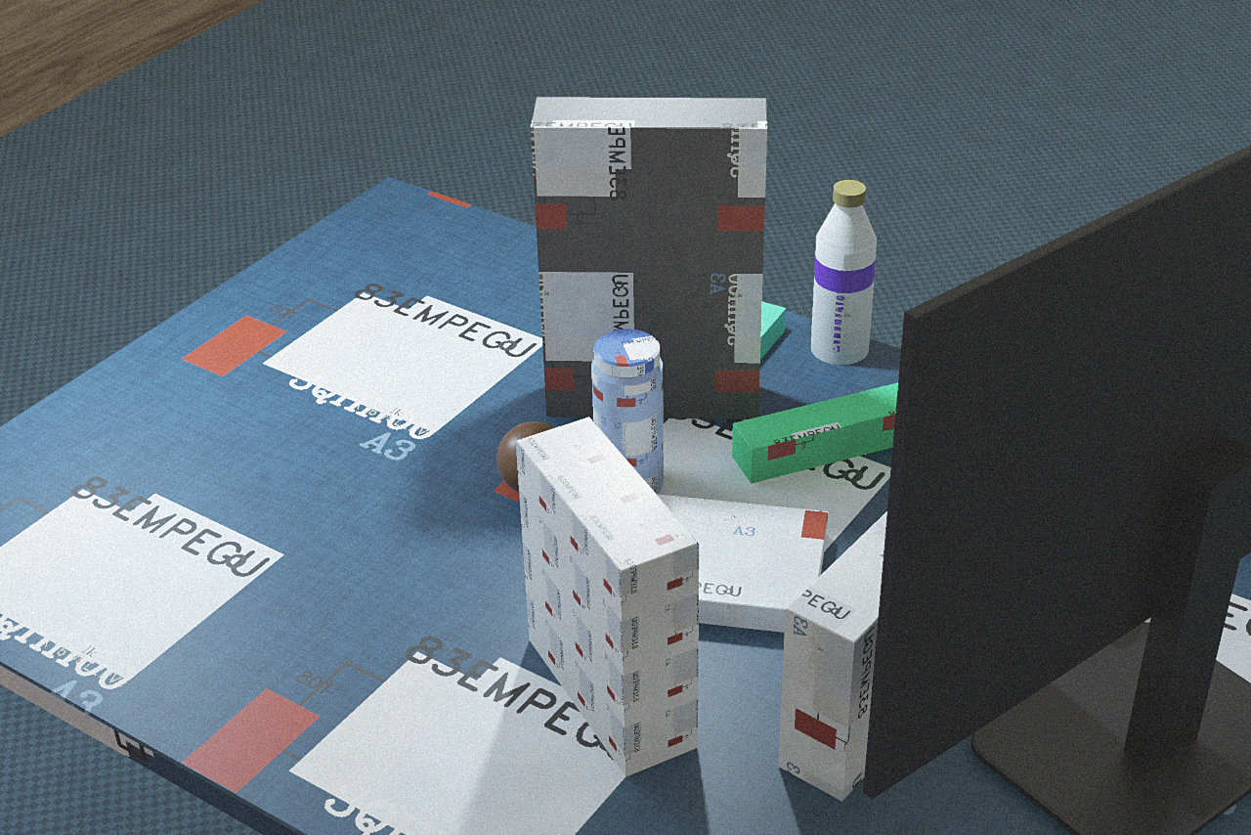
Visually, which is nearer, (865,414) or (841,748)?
(841,748)

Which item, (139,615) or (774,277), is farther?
(774,277)

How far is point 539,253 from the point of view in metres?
1.635

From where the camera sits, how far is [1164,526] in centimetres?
123.8

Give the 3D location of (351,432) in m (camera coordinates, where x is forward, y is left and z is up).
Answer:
(1.729, 0.259, -0.014)

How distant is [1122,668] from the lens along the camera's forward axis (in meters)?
1.444

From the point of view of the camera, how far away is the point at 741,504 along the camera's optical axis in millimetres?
1591

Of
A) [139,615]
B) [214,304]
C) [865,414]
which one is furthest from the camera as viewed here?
[214,304]

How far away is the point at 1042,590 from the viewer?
117.2cm

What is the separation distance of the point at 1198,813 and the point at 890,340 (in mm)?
1840

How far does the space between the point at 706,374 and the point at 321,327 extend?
0.426 metres

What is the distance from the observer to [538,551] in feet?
4.610

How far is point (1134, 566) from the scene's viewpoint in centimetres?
123.8

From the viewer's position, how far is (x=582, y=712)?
142.4 centimetres

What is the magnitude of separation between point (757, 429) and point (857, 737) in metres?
0.397

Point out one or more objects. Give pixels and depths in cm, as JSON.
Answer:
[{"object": "jar", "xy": [630, 399], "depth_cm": 155.9}, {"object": "bottle", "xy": [843, 279], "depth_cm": 174.5}]

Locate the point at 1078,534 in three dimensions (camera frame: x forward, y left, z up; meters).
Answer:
(1.167, -0.289, -0.074)

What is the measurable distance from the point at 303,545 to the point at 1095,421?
0.754 m
